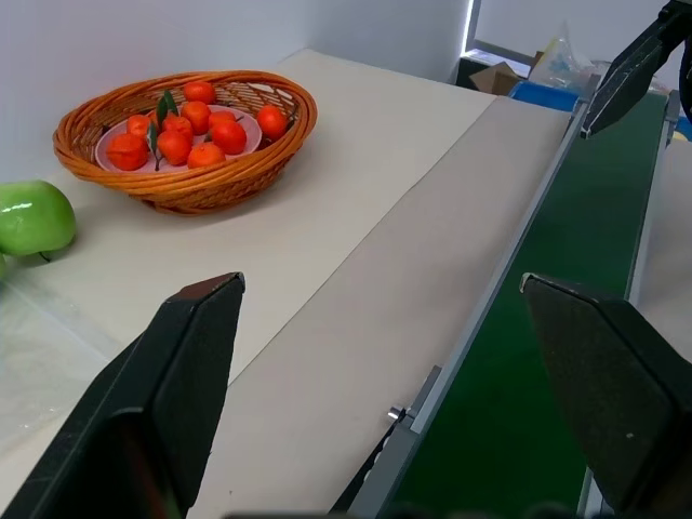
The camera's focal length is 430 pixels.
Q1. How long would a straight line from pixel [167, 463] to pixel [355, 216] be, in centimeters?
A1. 39.3 cm.

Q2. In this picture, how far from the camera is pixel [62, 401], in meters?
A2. 0.299 m.

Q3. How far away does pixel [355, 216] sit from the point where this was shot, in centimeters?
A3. 44.7 cm.

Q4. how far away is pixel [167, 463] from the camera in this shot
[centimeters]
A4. 6.3 cm.

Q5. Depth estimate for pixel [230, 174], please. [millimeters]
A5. 385 mm.

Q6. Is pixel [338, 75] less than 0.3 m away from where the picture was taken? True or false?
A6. False.

